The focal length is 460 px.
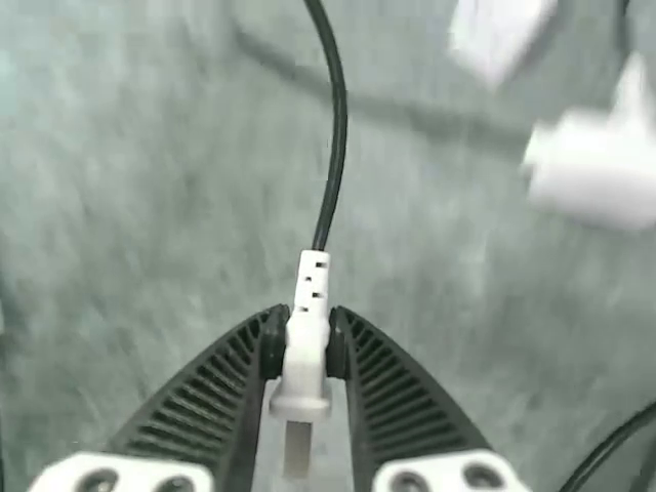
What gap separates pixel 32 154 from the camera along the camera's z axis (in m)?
0.205

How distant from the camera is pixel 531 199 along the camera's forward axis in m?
0.194

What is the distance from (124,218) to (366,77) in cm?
12.2

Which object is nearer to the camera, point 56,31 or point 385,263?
point 385,263

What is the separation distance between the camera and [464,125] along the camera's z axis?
0.200 meters

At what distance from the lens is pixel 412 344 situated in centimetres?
18.7

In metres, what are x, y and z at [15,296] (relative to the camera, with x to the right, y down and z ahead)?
(-0.136, 0.021, 0.195)

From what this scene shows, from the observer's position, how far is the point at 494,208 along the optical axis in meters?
0.194

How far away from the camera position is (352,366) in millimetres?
106

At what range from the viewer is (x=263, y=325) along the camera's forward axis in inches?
4.55

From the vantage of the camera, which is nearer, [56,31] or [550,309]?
[550,309]

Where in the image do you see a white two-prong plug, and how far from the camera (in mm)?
[308,308], 127 mm

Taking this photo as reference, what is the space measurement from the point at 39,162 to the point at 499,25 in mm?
200

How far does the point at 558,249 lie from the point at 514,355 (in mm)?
47

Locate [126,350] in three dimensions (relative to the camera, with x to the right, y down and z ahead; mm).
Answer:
(-87, 42, 190)

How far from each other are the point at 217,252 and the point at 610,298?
0.162 meters

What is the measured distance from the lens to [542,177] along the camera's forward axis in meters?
0.186
